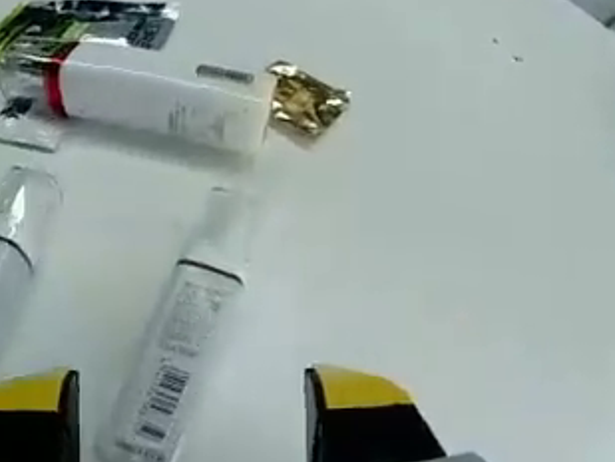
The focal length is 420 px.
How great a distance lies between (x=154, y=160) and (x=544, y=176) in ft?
0.943

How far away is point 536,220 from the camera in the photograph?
0.266 m

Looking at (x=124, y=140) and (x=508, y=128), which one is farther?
(x=508, y=128)

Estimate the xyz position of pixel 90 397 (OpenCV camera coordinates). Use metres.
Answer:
(-0.082, 0.069, 0.143)

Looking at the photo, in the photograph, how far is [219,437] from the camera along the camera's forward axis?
15.0 cm

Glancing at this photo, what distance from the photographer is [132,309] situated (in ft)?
0.554

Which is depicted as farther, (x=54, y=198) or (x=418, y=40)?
(x=418, y=40)

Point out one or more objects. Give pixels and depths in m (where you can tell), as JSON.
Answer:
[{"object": "small gold packet", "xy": [307, 100], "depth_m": 0.272}, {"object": "red band", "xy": [54, 80]}, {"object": "green sachet", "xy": [70, 26], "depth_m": 0.264}]

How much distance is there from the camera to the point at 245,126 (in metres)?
0.212

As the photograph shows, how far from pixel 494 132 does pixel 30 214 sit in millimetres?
322

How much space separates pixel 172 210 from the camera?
0.202m

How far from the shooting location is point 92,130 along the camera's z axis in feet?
0.714

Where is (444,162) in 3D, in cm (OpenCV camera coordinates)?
(9.4, -4.3, 27.2)

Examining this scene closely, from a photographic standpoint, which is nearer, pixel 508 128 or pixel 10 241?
pixel 10 241

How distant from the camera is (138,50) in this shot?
20.9 cm

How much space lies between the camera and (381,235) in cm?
22.5

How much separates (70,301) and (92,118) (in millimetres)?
113

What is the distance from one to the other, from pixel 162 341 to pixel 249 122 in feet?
0.401
